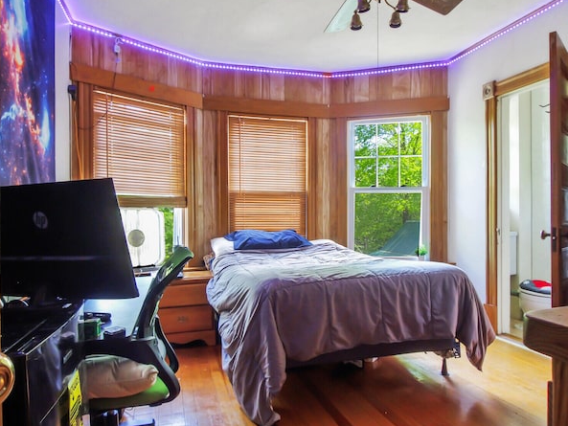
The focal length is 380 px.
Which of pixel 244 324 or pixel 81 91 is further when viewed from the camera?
pixel 81 91

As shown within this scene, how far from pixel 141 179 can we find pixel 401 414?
2.71 meters

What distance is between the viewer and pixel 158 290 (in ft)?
4.55

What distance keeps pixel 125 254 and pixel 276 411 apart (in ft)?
5.11

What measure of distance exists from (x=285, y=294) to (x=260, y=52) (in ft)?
8.39

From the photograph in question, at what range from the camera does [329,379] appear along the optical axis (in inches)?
102

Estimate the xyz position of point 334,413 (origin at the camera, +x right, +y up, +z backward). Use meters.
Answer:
(0.29, -1.13, -2.12)

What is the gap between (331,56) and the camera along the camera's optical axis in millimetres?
3739

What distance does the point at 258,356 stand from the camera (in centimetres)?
196

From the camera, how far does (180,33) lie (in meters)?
3.23

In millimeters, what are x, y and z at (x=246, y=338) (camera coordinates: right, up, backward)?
(-194, -655, -1970)

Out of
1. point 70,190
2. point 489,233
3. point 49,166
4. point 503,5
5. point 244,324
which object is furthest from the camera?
point 489,233

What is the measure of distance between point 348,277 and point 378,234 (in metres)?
2.11

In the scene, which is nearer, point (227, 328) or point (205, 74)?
point (227, 328)

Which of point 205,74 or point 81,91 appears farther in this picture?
point 205,74

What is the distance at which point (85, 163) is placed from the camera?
3031 mm

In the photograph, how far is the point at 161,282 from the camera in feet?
4.59

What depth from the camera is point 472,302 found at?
89.0 inches

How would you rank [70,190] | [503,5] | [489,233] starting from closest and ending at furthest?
[70,190] < [503,5] < [489,233]

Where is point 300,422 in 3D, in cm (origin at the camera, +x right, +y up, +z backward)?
(9, -113, -203)

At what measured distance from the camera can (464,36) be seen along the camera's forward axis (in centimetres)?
335

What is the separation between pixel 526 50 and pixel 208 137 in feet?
9.50

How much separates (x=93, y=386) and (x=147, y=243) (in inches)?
78.9
